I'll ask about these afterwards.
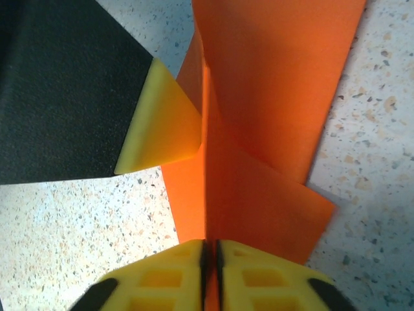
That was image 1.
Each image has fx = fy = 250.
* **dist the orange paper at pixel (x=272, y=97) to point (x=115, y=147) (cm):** 7.2
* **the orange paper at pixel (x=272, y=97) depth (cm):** 11.2
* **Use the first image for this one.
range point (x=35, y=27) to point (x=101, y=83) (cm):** 1.9
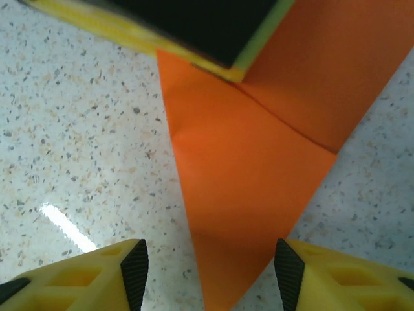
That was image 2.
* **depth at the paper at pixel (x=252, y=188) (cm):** 11.8
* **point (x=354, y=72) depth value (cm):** 12.4
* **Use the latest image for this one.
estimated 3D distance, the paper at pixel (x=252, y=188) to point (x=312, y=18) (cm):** 9.3
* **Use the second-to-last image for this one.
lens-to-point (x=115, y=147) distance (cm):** 7.2
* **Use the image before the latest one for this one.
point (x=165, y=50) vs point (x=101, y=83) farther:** point (x=165, y=50)
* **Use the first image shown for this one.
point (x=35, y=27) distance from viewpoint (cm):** 6.1
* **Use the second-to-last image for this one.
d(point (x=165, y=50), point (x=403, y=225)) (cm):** 15.8
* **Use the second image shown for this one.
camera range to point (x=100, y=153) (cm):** 12.9
